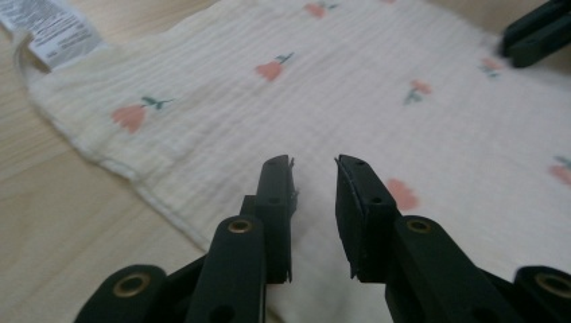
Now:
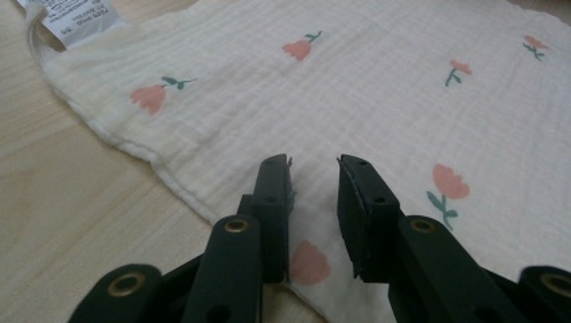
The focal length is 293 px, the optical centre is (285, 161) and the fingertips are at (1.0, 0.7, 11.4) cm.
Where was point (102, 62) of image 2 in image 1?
[85, 83]
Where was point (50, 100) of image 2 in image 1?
[44, 124]
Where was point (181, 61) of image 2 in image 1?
[160, 81]
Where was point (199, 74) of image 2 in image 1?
[177, 94]
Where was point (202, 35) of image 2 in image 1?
[181, 57]
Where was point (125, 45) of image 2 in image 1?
[108, 66]
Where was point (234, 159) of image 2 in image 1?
[207, 174]
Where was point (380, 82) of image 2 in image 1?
[345, 101]
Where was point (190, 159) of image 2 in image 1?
[166, 175]
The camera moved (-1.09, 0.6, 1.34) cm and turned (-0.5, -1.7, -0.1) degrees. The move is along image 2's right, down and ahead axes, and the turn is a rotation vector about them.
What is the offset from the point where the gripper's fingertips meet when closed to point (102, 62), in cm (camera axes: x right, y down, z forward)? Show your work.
Same point in image 1: (85, 83)
Lens distortion: small
Without the rotation = (85, 83) rotated by (0.5, 1.7, 0.1) degrees = (97, 81)
Parallax in y = 81 − 62 = 19 px
Pixels from centre = 81 − 161 = -80 px
Depth = (focal length × move down − pixels from centre × move ahead) ÷ parallax = (293 × 0.6 − (-80) × 1.34) ÷ 19 = (175.8 − (-107.2)) ÷ 19 = 283 ÷ 19 = 14.9 cm
Right of the camera = (x − centre x) × depth ÷ focal length = (102 − 285) × 14.9 ÷ 293 = -9.3 cm
Down from the camera = (y − centre y) × depth ÷ focal length = (62 − 161) × 14.9 ÷ 293 = -5.0 cm
From the fingertips = (right, down, depth) − fingertips = (-9.3, -5.0, 14.9) − (1.0, 0.7, 11.4) = (-10.3, -5.7, 3.5) cm
Would the fingertips close on that exact spot? no
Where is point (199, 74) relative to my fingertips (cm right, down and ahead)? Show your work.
Same point in image 1: (177, 94)
Lens distortion: small
Without the rotation = (177, 94) rotated by (0.5, 1.7, 0.1) degrees = (187, 92)
Parallax in y = 92 − 74 = 18 px
Pixels from centre = 92 − 161 = -69 px
Depth = (focal length × move down − pixels from centre × move ahead) ÷ parallax = (293 × 0.6 − (-69) × 1.34) ÷ 18 = (175.8 − (-92.46)) ÷ 18 = 268.26 ÷ 18 = 14.9 cm
Right of the camera = (x − centre x) × depth ÷ focal length = (199 − 285) × 14.9 ÷ 293 = -4.4 cm
Down from the camera = (y − centre y) × depth ÷ focal length = (74 − 161) × 14.9 ÷ 293 = -4.4 cm
From the fingertips = (right, down, depth) − fingertips = (-4.4, -4.4, 14.9) − (1.0, 0.7, 11.4) = (-5.4, -5.1, 3.5) cm
Would the fingertips close on that exact spot? no
